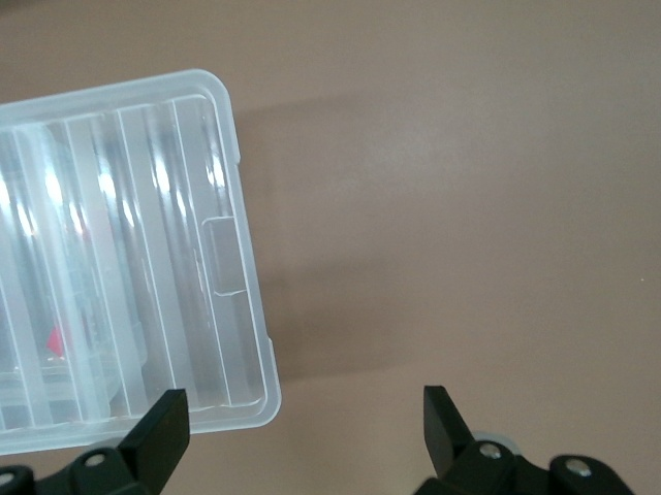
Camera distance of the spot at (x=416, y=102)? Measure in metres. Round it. The spot at (x=416, y=102) sits about 0.57 metres away.
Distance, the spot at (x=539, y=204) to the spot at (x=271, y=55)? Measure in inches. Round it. Looks like 18 inches.
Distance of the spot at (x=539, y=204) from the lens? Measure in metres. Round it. It's 0.58 metres away.
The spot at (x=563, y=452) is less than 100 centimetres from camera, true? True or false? true
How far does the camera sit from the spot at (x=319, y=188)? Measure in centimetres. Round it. Roughly 60 centimetres from the viewpoint.
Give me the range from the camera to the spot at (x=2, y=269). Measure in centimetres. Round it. I'd say 46 centimetres.
